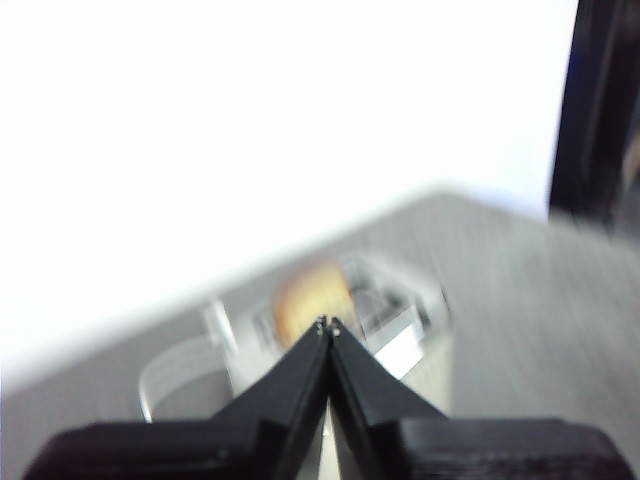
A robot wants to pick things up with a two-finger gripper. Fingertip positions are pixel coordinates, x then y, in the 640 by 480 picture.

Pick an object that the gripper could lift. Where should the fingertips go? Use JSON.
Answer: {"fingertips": [[268, 297], [334, 313]]}

